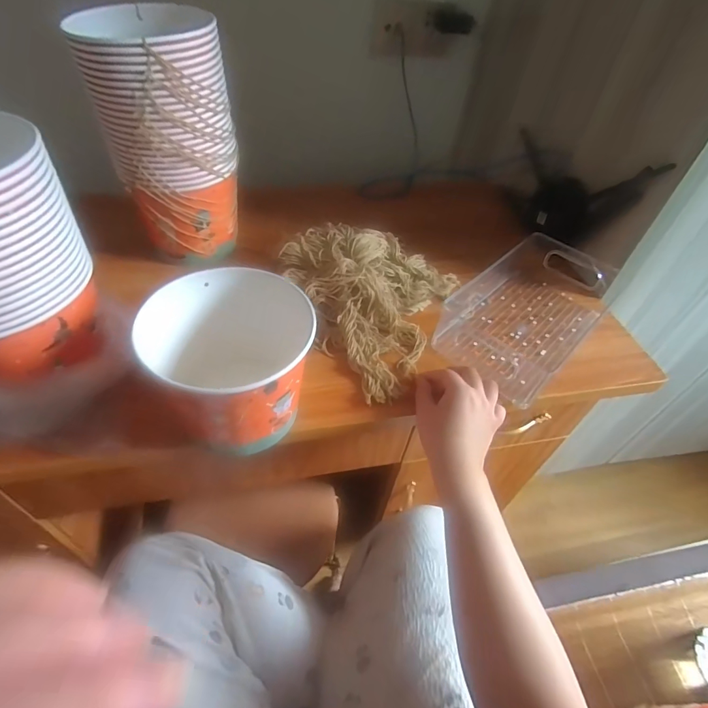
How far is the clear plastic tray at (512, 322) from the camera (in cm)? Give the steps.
Endpoints: (579, 251), (479, 374)
Real size ≈ 22.8 cm
Size in the image = sqrt((579 - 479)^2 + (374 - 251)^2) = 159 px
Focal length ≈ 430 px
Distance = focal length * real size / size in the image = 430 * 22.8 / 159 = 61.7 cm
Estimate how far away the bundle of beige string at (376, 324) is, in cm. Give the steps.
Endpoints: (279, 251), (425, 348)
Real size ≈ 24.2 cm
Size in the image = sqrt((425 - 279)^2 + (348 - 251)^2) = 175 px
Distance = focal length * real size / size in the image = 430 * 24.2 / 175 = 59.5 cm
